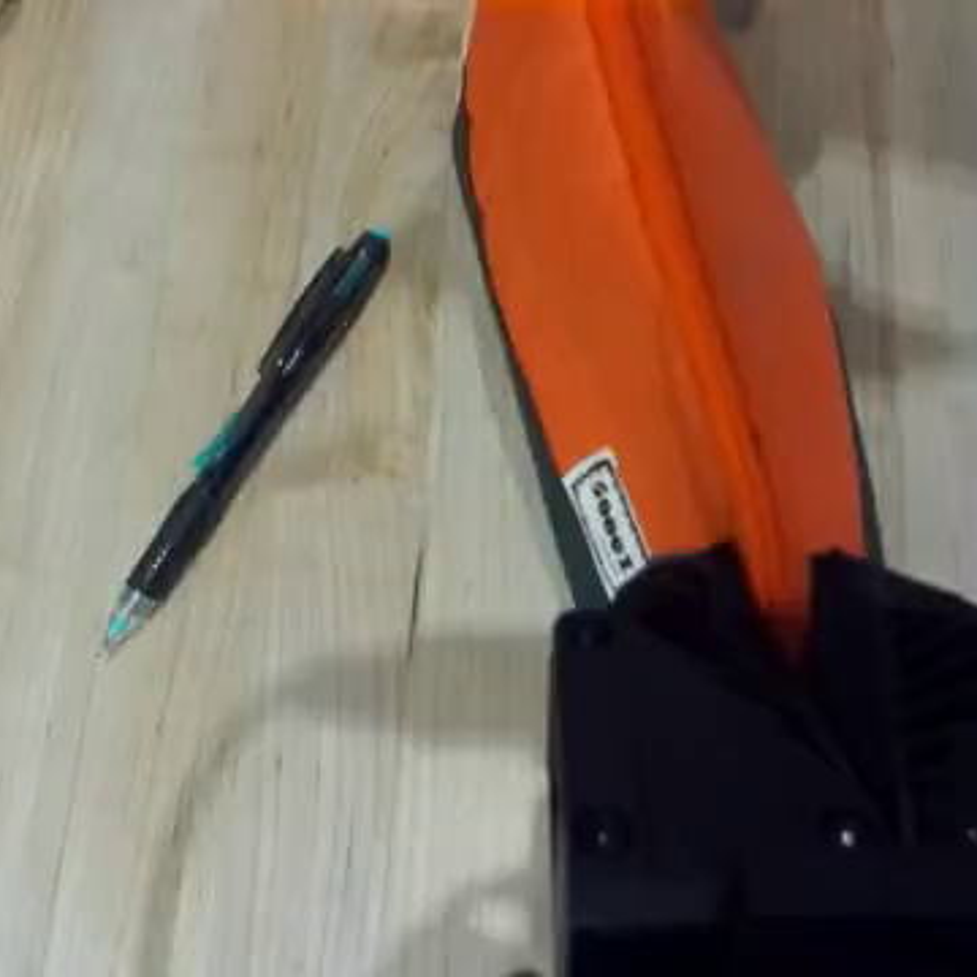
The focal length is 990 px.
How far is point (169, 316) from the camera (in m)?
0.31
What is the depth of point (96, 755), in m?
0.28
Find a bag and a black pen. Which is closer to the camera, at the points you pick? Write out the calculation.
Bag: at (652, 248), depth ~ 19.5 cm
Black pen: at (251, 438), depth ~ 29.4 cm
Comparison: 19.5 < 29.4
Closer: bag
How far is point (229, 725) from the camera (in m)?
0.28
